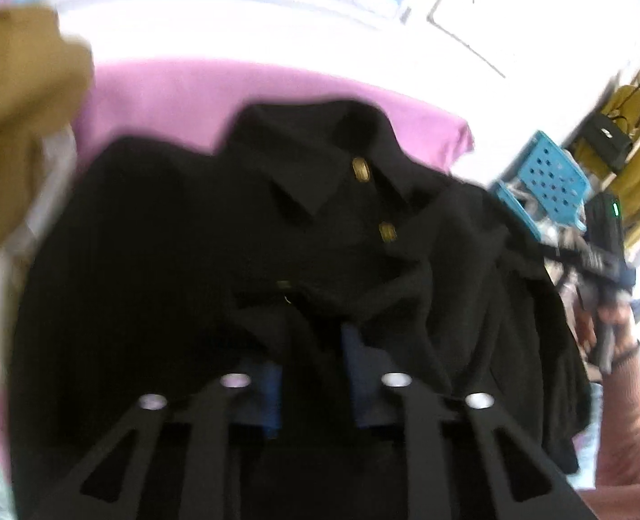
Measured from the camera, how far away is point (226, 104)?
7.99 inches

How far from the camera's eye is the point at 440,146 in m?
0.39

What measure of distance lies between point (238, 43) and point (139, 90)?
0.292 ft

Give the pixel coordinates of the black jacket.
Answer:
(206, 237)

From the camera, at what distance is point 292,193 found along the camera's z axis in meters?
0.17

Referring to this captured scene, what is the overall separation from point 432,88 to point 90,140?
389mm

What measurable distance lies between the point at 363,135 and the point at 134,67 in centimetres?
19.8

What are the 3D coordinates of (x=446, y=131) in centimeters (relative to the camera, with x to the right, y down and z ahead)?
(19.7, -19.9, 37.0)

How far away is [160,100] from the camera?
170 millimetres

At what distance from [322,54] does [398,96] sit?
12.0 centimetres

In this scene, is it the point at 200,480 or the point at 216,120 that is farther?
the point at 216,120

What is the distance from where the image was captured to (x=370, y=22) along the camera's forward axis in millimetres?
194

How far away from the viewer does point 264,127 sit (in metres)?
0.19

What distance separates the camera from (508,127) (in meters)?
0.45

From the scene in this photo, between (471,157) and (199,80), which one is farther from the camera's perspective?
(471,157)

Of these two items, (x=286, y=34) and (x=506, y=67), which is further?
(x=506, y=67)

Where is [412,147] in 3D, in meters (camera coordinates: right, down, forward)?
(0.134, -0.162, 0.367)

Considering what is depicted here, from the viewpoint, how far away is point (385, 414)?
6.8 cm
